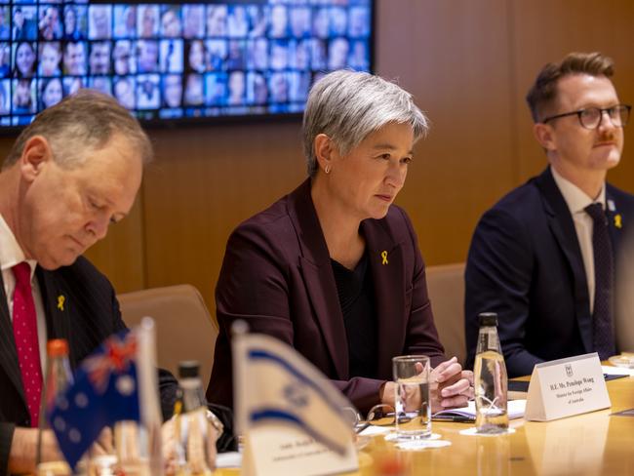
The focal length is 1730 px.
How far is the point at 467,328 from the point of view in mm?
6160

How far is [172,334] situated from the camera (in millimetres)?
5471

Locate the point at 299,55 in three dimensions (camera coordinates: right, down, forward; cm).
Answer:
(-7, -77, 726)

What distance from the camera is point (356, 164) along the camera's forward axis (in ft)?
16.1

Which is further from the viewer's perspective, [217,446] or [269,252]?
[269,252]

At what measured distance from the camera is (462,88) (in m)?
8.41

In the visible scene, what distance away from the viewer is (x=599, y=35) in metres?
9.14

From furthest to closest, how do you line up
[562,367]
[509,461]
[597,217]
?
[597,217] → [562,367] → [509,461]

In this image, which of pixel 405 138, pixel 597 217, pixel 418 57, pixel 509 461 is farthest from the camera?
pixel 418 57

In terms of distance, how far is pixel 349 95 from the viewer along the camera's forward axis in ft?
15.9

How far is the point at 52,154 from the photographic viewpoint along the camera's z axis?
370 cm

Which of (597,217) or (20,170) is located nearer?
(20,170)

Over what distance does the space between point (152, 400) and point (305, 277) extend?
224 centimetres

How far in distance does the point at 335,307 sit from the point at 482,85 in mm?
3914

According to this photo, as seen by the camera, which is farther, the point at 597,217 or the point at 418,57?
the point at 418,57

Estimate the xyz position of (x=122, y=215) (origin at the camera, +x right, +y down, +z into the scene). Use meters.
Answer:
(-0.43, -0.05, 3.84)

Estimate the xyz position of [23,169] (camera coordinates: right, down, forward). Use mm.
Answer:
(-635, -149, 3744)

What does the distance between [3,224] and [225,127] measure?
3.29m

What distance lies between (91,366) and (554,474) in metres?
1.09

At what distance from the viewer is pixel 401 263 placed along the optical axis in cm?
516

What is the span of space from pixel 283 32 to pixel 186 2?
1.97 ft

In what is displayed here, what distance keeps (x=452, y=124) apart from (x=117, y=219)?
465 cm

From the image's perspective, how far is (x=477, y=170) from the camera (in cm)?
850
